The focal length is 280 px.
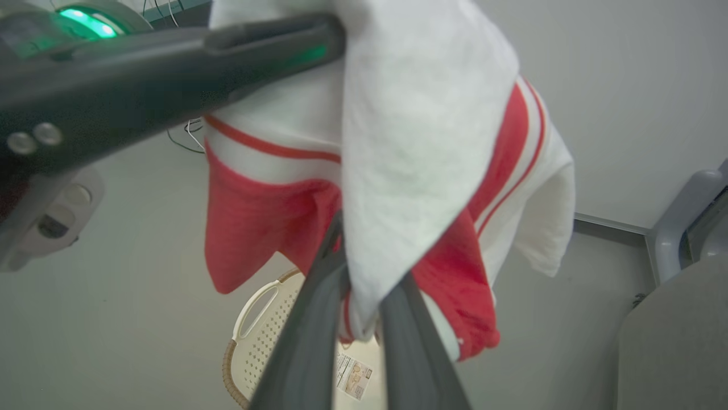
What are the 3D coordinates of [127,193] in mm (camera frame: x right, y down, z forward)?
(-934, -39, 1074)

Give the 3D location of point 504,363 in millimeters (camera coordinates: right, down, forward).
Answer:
(262, 292, 498)

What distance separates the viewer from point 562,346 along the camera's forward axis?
0.503 m

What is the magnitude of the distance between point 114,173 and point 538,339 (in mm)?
1656

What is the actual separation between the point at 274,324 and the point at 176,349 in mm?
281

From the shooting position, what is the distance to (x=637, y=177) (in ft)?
1.663

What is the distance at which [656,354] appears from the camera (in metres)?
0.299

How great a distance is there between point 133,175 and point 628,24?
1.598m

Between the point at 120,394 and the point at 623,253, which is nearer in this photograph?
the point at 120,394

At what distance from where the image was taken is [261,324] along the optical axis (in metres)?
0.487

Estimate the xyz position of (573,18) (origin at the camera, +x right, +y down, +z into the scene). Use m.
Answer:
(0.325, -0.285, 0.406)

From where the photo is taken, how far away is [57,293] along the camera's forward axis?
2.477ft

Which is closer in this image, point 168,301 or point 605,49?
point 605,49

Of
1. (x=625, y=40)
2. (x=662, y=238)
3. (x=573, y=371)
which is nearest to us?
(x=625, y=40)

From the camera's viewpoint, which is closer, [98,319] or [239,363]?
[239,363]

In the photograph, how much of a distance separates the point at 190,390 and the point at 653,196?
3.260ft

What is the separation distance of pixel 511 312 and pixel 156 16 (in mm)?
1808

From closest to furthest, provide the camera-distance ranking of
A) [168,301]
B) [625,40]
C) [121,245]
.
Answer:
[625,40], [168,301], [121,245]

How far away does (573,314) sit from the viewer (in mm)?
540

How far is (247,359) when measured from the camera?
0.456 meters

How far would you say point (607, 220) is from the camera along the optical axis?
0.594 metres

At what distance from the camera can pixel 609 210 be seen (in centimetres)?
57.9

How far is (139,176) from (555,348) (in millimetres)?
1517
